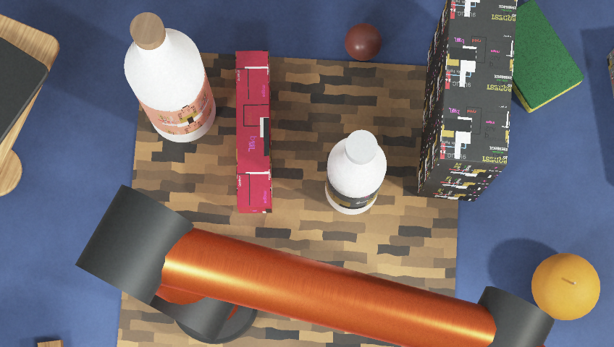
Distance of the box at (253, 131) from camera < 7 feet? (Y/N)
Y

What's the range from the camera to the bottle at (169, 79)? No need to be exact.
4 feet

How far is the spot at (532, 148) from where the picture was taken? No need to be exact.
4 feet

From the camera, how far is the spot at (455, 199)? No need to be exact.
4 feet

